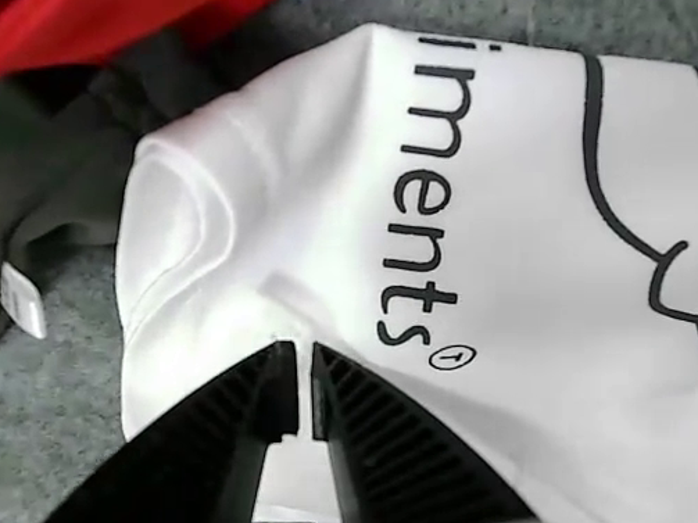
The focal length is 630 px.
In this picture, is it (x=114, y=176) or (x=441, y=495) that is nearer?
(x=441, y=495)

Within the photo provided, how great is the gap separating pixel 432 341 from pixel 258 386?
0.159 feet

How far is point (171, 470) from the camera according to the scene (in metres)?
0.09

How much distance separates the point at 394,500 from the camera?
8.7 centimetres

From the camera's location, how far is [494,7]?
0.455ft

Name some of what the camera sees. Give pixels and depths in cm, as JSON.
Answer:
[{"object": "white shirt", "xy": [521, 181], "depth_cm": 13.6}]

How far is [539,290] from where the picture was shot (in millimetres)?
144

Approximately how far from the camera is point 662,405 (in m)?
0.15

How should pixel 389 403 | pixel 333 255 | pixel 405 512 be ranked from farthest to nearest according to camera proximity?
1. pixel 333 255
2. pixel 389 403
3. pixel 405 512

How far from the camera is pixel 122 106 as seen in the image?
13.3 cm

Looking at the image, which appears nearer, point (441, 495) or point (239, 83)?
point (441, 495)

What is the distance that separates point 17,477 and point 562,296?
154mm

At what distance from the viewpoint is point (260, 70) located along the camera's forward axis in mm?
141

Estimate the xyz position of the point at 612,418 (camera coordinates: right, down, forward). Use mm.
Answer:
(63, 38, 155)

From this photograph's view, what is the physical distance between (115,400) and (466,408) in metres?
0.09

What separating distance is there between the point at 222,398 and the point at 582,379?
88 millimetres

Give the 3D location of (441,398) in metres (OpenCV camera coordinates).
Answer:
(0.022, 0.033, 0.152)

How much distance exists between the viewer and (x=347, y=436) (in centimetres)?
10.2
